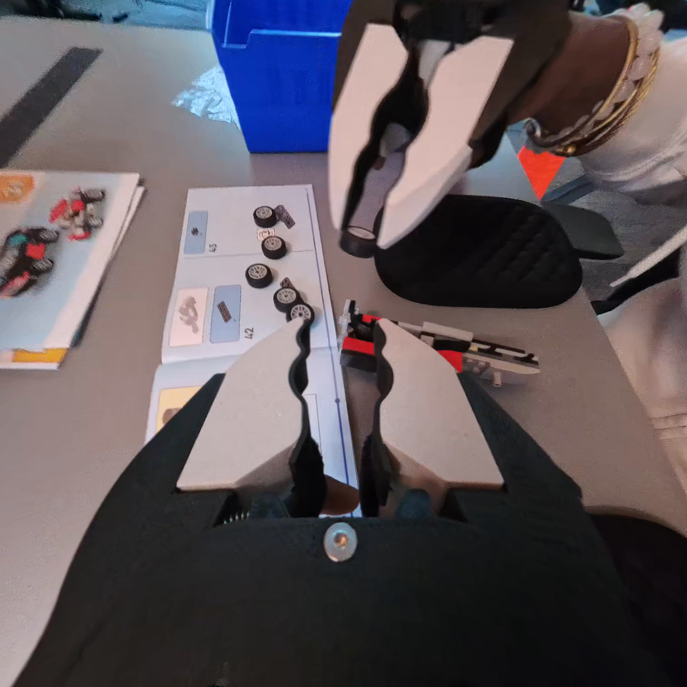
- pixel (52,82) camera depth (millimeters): 373
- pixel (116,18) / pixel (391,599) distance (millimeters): 3562
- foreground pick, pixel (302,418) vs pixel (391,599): pixel (391,599)
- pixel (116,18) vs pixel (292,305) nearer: pixel (292,305)
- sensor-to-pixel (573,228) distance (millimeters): 426
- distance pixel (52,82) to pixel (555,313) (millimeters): 653
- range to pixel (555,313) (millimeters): 249
